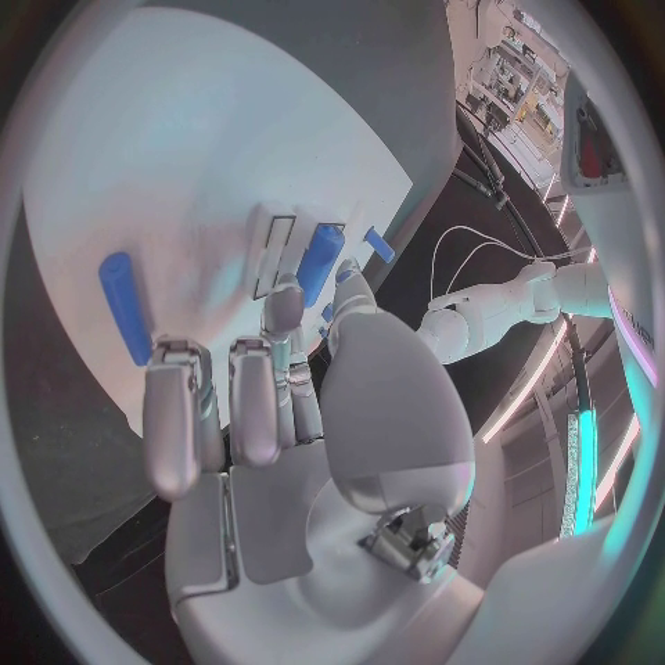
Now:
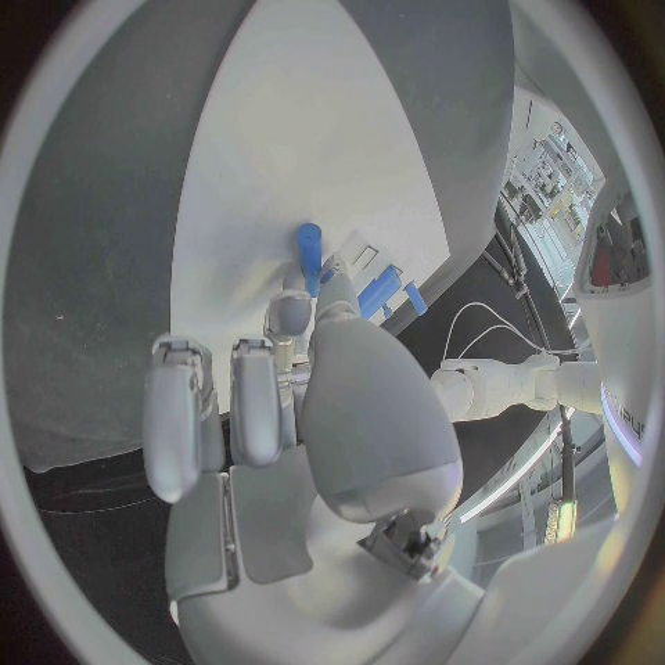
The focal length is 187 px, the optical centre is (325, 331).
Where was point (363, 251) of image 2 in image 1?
[274, 225]
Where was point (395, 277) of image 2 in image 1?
[333, 237]
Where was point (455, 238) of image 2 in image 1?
[412, 165]
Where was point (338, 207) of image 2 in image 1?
[214, 193]
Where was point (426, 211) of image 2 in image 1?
[356, 142]
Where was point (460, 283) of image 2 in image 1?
[435, 211]
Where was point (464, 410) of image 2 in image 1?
[462, 347]
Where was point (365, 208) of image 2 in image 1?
[255, 174]
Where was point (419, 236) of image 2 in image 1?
[359, 175]
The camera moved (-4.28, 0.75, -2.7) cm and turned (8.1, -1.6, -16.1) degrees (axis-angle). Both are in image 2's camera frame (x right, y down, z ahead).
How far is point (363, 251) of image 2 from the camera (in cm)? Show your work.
In image 1: (274, 225)
Lens distortion: too large to triangulate
Estimated depth ~ 13.4 cm
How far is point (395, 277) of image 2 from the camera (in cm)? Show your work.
In image 1: (333, 237)
Lens distortion: too large to triangulate
Estimated depth ~ 16.4 cm
